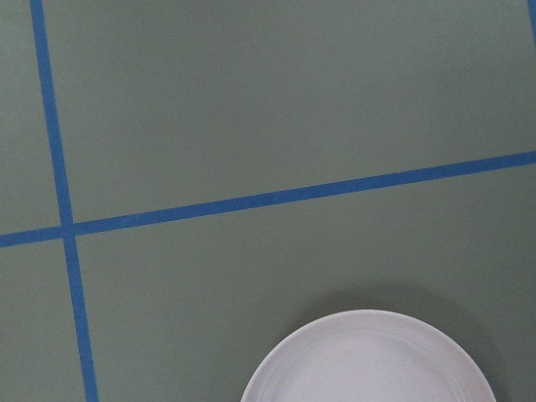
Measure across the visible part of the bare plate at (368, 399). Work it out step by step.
True size ≈ 17.9 cm
Edges: (246, 388), (490, 388)
Apparent size = 490 - 246 = 244 px
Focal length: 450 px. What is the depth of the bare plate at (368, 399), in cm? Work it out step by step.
Distance from the camera = focal length · true size / apparent size = 450 · 17.9 / 244 = 33.0 cm
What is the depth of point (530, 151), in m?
0.362
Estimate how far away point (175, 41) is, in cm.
36.6
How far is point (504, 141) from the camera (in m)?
0.362
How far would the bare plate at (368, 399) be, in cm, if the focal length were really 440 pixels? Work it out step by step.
Distance from the camera = focal length · true size / apparent size = 440 · 17.9 / 244 = 32.3 cm
